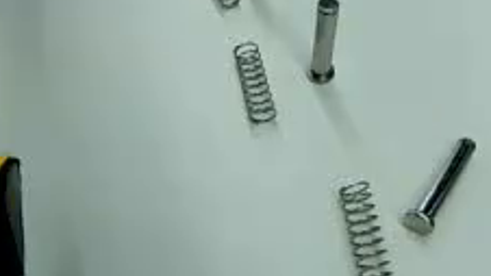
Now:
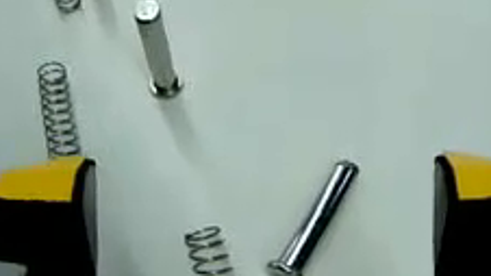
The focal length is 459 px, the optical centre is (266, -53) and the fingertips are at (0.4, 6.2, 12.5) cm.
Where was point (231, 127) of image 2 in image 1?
[374, 108]
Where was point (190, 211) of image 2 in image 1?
[341, 171]
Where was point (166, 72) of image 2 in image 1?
[325, 62]
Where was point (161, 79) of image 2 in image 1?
[319, 67]
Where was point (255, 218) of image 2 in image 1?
[394, 179]
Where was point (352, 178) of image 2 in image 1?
[470, 153]
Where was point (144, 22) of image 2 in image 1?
[323, 14]
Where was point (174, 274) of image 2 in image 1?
[327, 222]
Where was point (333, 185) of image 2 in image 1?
[455, 156]
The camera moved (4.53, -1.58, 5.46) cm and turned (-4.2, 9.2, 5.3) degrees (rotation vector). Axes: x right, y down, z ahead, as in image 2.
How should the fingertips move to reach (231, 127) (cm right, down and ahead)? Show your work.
Same point in image 1: (374, 108)
Lens distortion: too large to triangulate
Depth ≈ 20.5 cm
Right of the camera ≈ -1.7 cm
Down from the camera ≈ 8.5 cm
Offset = (right, down, depth) − fingertips = (-1.7, 8.5, 20.5) − (0.4, 6.2, 12.5) = (-2.1, 2.3, 8.0) cm
Between the fingers? no
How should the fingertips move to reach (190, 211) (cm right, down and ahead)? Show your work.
Same point in image 1: (341, 171)
Lens distortion: too large to triangulate
Depth ≈ 17.1 cm
Right of the camera ≈ -3.3 cm
Down from the camera ≈ 11.3 cm
Offset = (right, down, depth) − fingertips = (-3.3, 11.3, 17.1) − (0.4, 6.2, 12.5) = (-3.7, 5.1, 4.6) cm
Between the fingers? no
